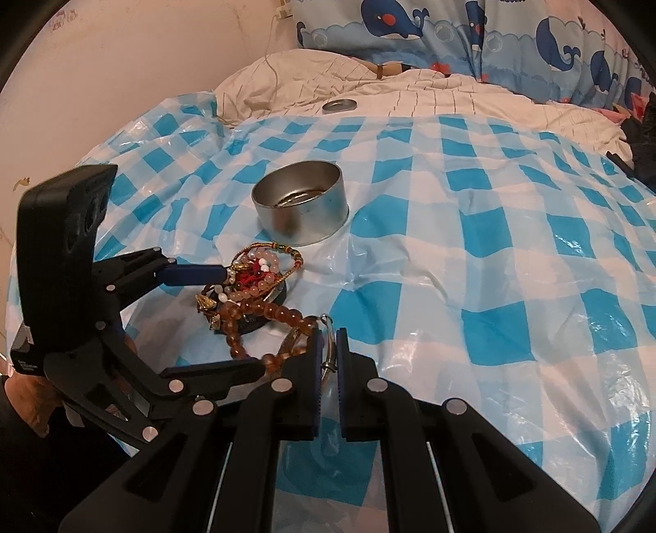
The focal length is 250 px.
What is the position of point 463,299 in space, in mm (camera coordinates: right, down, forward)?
(106, 19, 180)

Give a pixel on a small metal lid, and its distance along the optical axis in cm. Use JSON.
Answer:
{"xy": [338, 105], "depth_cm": 60.8}

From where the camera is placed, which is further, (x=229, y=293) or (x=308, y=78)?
(x=308, y=78)

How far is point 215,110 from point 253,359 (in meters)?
0.74

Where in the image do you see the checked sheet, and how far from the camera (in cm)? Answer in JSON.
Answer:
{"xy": [492, 246], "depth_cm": 19.4}

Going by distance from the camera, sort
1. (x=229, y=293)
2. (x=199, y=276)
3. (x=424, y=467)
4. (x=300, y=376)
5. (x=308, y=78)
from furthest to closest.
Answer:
(x=308, y=78), (x=229, y=293), (x=199, y=276), (x=300, y=376), (x=424, y=467)

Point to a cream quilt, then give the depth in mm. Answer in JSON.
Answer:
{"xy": [410, 94], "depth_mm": 578}

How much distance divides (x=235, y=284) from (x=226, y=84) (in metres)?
0.88

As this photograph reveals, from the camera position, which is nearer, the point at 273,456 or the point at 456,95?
the point at 273,456

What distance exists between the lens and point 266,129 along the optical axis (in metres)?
0.47

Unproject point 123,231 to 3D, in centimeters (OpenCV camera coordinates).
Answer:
(-36.0, -7.7, 32.7)

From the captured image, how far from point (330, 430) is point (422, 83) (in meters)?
0.92

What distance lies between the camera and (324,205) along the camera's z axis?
0.23m

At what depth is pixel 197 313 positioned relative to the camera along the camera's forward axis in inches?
8.06

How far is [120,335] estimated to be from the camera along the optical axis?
0.09 meters

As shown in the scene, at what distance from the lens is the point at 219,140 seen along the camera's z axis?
50.5 centimetres

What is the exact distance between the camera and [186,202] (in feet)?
1.08

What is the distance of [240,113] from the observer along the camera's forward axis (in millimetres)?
659

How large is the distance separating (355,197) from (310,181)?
0.190 feet

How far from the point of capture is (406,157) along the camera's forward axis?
31.1 cm

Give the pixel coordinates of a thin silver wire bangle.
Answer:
(326, 328)
